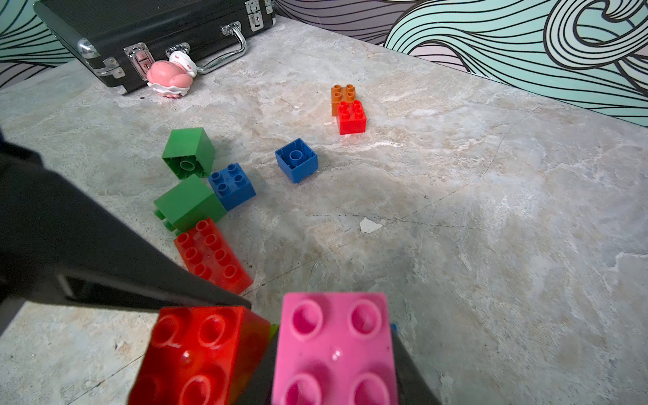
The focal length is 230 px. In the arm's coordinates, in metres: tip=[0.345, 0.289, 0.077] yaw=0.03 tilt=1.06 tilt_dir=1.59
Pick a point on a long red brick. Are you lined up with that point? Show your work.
Long red brick: at (211, 259)
Where the gripper would land, going straight down: (331, 330)
Offset right in the picture ≈ -0.093 m
Offset up in the picture ≈ 0.053 m
Picture right, in the arm's axes = (cos(yaw), sin(yaw)) = (cos(0.03), sin(0.03)) = (1.000, 0.030)
Picture up, in the arm's axes = (-sin(yaw), cos(yaw)) = (-0.030, 1.000)
Move = offset right × picture right + offset up × picture up = -0.093 × (1.000, 0.030) + 0.053 × (-0.030, 1.000) = (-0.095, 0.050) m
Goal = tip + move = (0.345, 0.289) + (-0.095, 0.050) = (0.250, 0.339) m
Distance to move = √((-0.095)² + 0.050²) = 0.107 m
Lined up (within 0.02 m)? 0.107 ≥ 0.02, so no
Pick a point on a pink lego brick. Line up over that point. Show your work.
Pink lego brick: at (335, 351)
Where the gripper would land, going straight down: (331, 330)
Offset right in the picture ≈ 0.000 m
Offset up in the picture ≈ -0.008 m
Picture right, in the arm's axes = (cos(yaw), sin(yaw)) = (cos(0.03), sin(0.03)) = (1.000, 0.030)
Picture up, in the arm's axes = (-sin(yaw), cos(yaw)) = (-0.030, 1.000)
Move = offset right × picture right + offset up × picture up = 0.000 × (1.000, 0.030) + (-0.008) × (-0.030, 1.000) = (0.000, -0.008) m
Goal = tip + move = (0.345, 0.289) + (0.000, -0.008) = (0.345, 0.281) m
Distance to move = √(0.000² + (-0.008)²) = 0.008 m
Already lined up (within 0.02 m)? 0.008 < 0.02, so yes
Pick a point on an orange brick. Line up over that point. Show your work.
Orange brick: at (342, 95)
Where the gripper would land, going straight down: (331, 330)
Offset right in the picture ≈ 0.016 m
Offset up in the picture ≈ 0.265 m
Picture right, in the arm's axes = (cos(yaw), sin(yaw)) = (cos(0.03), sin(0.03)) = (1.000, 0.030)
Picture up, in the arm's axes = (-sin(yaw), cos(yaw)) = (-0.030, 1.000)
Move = offset right × picture right + offset up × picture up = 0.016 × (1.000, 0.030) + 0.265 × (-0.030, 1.000) = (0.008, 0.265) m
Goal = tip + move = (0.345, 0.289) + (0.008, 0.265) = (0.353, 0.554) m
Distance to move = √(0.008² + 0.265²) = 0.265 m
Already lined up (within 0.02 m)? 0.265 ≥ 0.02, so no
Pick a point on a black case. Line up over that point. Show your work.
Black case: at (157, 28)
Where the gripper would land, going straight down: (331, 330)
Offset right in the picture ≈ -0.244 m
Offset up in the picture ≈ 0.350 m
Picture right, in the arm's axes = (cos(yaw), sin(yaw)) = (cos(0.03), sin(0.03)) = (1.000, 0.030)
Picture up, in the arm's axes = (-sin(yaw), cos(yaw)) = (-0.030, 1.000)
Move = offset right × picture right + offset up × picture up = -0.244 × (1.000, 0.030) + 0.350 × (-0.030, 1.000) = (-0.255, 0.343) m
Goal = tip + move = (0.345, 0.289) + (-0.255, 0.343) = (0.090, 0.632) m
Distance to move = √((-0.255)² + 0.343²) = 0.427 m
Already lined up (within 0.02 m)? 0.427 ≥ 0.02, so no
